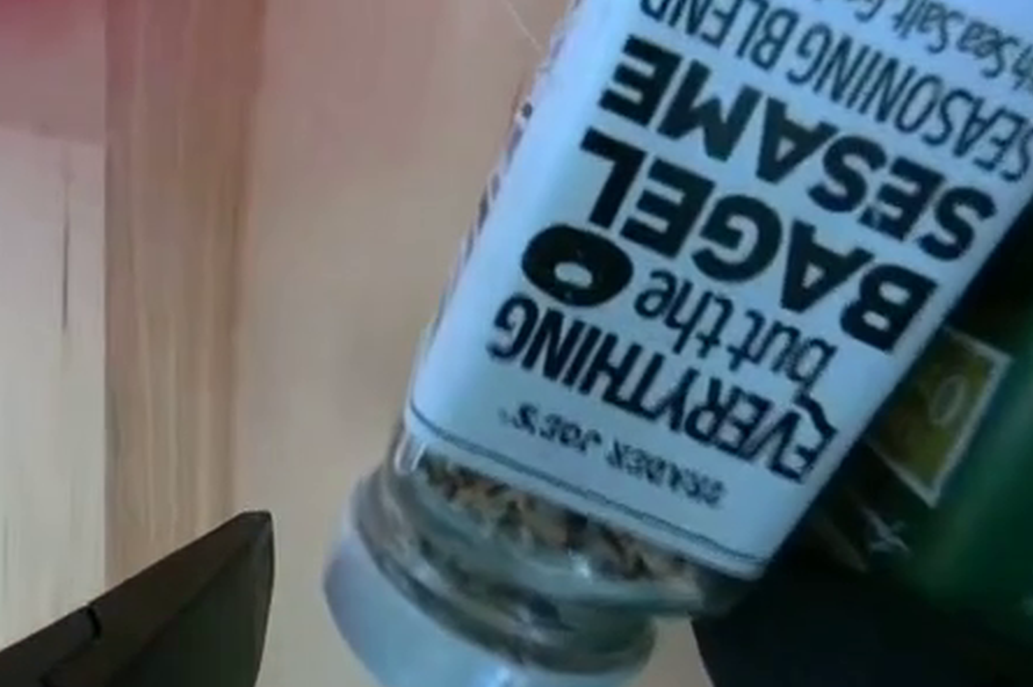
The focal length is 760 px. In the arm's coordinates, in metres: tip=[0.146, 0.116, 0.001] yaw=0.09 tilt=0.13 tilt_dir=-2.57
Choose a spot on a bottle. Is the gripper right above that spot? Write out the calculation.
Bottle: at (785, 147)
Where the gripper would land: (478, 539)
Offset right in the picture: about 0.024 m
Offset up in the picture: about 0.056 m
Picture right, in the arm's axes = (cos(yaw), sin(yaw)) = (cos(0.09), sin(0.09)) = (0.996, 0.090)
Picture up, in the arm's axes = (-sin(yaw), cos(yaw)) = (-0.090, 0.996)
Move = offset right * picture right + offset up * picture up = 0.024 * (0.996, 0.090) + 0.056 * (-0.090, 0.996) = (0.019, 0.058) m
New position = tip + move = (0.146, 0.116) + (0.019, 0.058) = (0.165, 0.174) m
Length of the move = sqrt(0.019^2 + 0.058^2) = 0.061 m
Lined up (within 0.02 m)? 0.061 >= 0.02, so no
